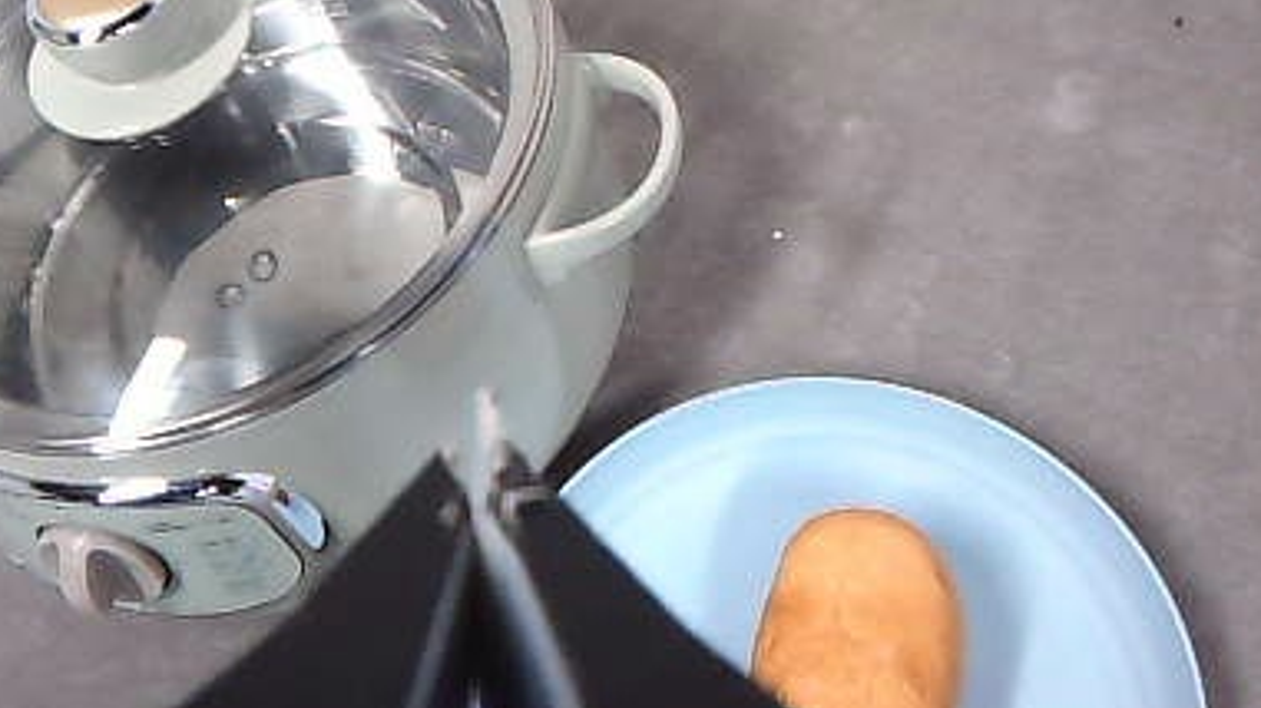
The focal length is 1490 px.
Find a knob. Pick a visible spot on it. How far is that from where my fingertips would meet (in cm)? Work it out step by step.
Where the fingertips would meet: at (478, 485), depth ≈ 13.4 cm
Knob: at (104, 567), depth ≈ 43.0 cm
Forward = object depth - fingertip depth = 43.0 - 13.4 = 29.6 cm
Right of the fingertips ≈ -10.8 cm
Down from the fingertips ≈ 8.1 cm
Distance = √(forward² + right² + down²) = √(29.6² + (-10.8)² + 8.1²) = 32.5 cm
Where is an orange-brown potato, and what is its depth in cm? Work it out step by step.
Location: (862, 617)
Opposite edges: (770, 606), (961, 669)
Span in the image = √((961 - 770)² + (669 - 606)²) = 201 px
Actual span ≈ 5.1 cm
Distance from the camera = focal length · actual span / span in the image = 1490 · 5.1 / 201 = 37.8 cm
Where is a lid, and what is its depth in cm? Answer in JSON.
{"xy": [91, 170], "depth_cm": 55.1}
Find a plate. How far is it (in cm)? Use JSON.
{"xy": [1083, 689], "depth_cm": 42.4}
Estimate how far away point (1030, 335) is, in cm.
49.6
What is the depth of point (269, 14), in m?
0.551
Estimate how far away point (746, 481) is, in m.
0.482
